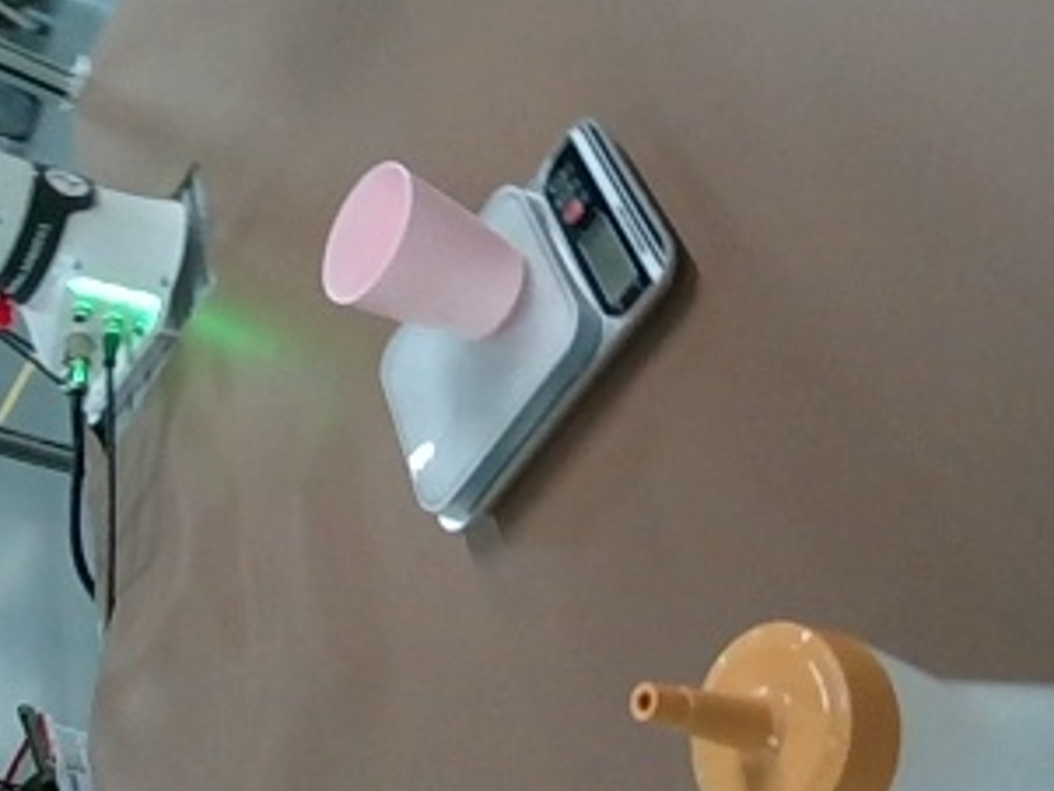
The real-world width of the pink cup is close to 6.7 cm.
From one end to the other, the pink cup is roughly 10.1 cm.
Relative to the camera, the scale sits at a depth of 71.3 cm.
